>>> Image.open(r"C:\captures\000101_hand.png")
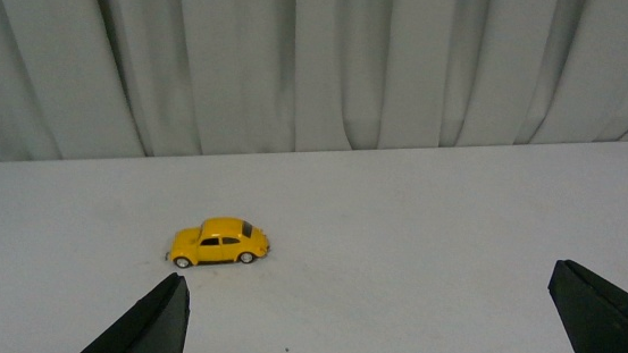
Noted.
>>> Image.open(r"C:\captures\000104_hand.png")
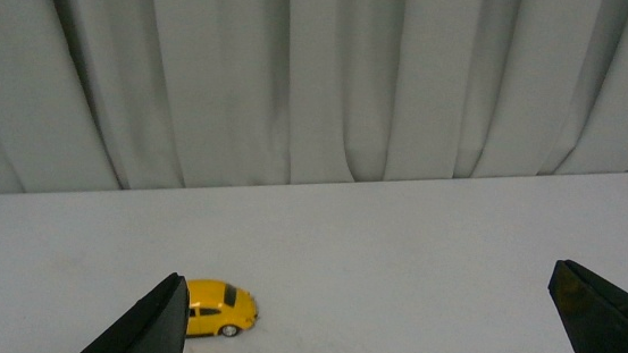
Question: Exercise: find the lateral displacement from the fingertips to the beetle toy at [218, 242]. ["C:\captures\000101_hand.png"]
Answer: left by 106 millimetres

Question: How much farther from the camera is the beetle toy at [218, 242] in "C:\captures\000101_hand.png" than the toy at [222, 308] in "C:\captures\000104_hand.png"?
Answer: 88 millimetres

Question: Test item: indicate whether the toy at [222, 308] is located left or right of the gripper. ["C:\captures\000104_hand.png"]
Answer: left

